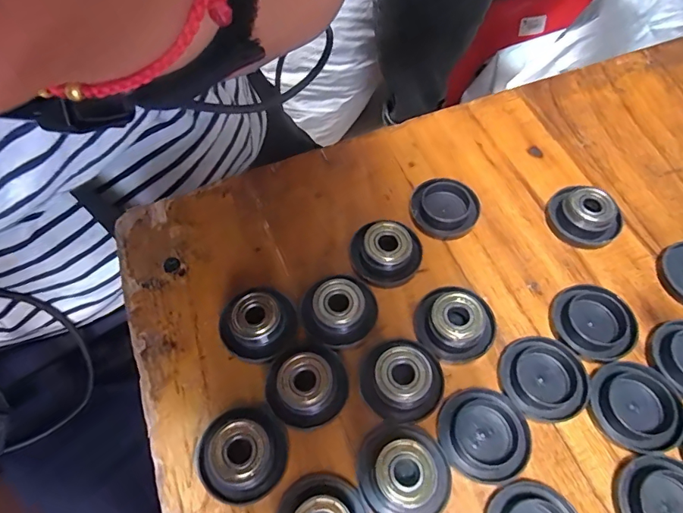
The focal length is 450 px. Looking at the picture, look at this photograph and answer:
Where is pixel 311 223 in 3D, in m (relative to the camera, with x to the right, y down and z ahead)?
(-0.015, -0.016, 0.224)

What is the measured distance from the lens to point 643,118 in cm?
25.3

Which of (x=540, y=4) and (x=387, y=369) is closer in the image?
(x=387, y=369)

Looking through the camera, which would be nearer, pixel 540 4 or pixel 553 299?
pixel 553 299

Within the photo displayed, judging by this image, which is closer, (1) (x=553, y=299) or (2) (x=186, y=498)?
(2) (x=186, y=498)

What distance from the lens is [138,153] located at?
28.3 centimetres

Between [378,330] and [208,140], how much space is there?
19.3 centimetres

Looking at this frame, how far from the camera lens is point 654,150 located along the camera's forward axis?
24.2 cm

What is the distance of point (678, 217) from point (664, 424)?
10.3 cm

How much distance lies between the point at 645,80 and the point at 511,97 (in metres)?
0.082

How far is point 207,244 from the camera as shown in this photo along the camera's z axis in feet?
0.706

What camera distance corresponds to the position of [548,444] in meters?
0.172

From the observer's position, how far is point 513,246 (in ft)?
0.702

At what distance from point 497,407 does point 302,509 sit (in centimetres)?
8.1

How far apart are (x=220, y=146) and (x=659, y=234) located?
265mm

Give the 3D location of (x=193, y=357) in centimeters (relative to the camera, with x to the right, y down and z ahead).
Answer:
(-6.2, 4.2, 18.8)

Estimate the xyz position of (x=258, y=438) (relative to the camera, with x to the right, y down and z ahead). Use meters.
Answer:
(-0.030, 0.064, 0.160)

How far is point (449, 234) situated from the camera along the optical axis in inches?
8.48

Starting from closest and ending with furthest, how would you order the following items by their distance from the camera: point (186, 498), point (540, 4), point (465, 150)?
point (186, 498), point (465, 150), point (540, 4)

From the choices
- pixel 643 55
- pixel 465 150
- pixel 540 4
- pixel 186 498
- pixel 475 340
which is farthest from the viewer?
pixel 540 4

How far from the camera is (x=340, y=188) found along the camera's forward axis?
0.232 meters

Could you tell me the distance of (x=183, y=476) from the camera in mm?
166

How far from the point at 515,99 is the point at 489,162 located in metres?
0.052
